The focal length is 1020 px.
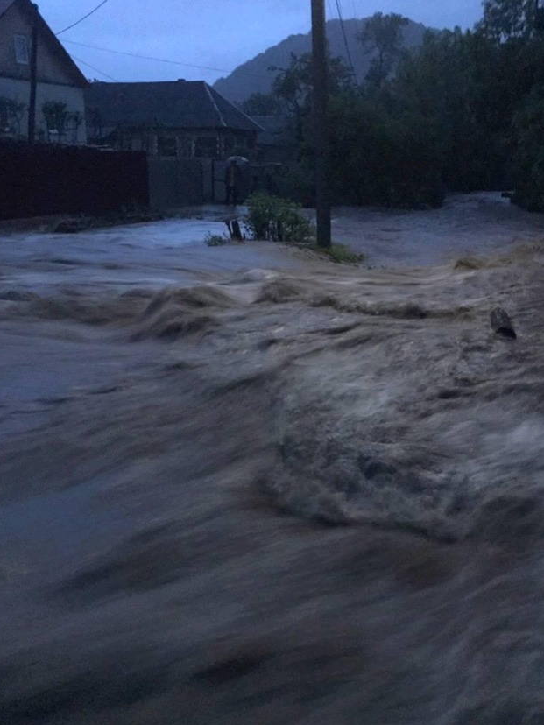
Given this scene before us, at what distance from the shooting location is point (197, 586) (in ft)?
12.0

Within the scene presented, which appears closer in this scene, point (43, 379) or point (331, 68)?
point (43, 379)

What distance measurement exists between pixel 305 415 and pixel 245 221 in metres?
13.3

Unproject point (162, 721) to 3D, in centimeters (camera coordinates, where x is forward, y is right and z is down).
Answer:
(286, -31, 101)

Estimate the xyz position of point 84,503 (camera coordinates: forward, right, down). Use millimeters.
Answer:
(4520, -827, 624)

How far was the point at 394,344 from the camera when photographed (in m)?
6.54

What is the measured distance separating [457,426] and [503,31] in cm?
2785

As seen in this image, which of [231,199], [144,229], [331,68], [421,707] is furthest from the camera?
[331,68]

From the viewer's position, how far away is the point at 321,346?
6706mm

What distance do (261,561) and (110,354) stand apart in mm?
3941

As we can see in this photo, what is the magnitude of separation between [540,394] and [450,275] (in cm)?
602

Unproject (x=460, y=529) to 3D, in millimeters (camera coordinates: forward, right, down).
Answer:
(3761, 694, 615)

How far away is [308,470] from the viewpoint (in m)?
4.50

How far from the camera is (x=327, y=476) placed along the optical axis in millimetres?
4381

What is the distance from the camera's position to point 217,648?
3160 mm

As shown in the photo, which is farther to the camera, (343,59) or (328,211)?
(343,59)

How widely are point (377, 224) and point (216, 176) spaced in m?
8.80

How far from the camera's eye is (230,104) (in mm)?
48841

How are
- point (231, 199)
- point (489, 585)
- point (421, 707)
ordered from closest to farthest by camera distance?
point (421, 707), point (489, 585), point (231, 199)

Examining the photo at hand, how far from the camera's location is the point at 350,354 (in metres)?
6.49

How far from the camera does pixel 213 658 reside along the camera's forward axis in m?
3.11

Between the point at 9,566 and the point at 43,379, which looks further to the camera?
the point at 43,379

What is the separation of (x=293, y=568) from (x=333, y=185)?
96.0 ft
